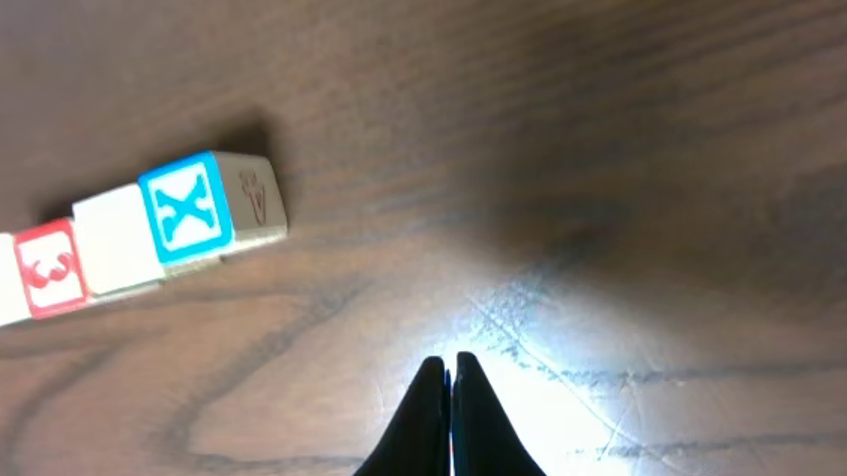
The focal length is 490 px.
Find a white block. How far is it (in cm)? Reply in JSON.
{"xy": [113, 234], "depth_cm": 15.7}
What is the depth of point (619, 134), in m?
0.145
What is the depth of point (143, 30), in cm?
18.7
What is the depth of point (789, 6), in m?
0.131
